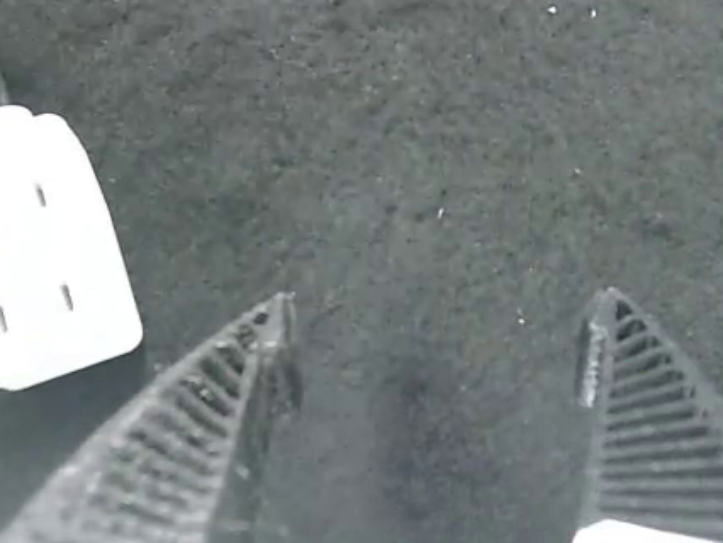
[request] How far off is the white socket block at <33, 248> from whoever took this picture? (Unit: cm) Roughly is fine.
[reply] 14 centimetres
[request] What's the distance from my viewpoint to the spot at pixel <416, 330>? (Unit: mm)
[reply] 164 millimetres
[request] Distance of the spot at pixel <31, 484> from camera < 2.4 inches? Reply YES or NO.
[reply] NO
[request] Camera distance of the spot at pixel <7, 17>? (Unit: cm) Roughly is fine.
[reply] 18 centimetres
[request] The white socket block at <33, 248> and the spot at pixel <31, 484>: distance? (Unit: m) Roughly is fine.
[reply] 0.05 metres
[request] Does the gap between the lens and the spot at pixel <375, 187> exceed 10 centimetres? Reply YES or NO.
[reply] YES
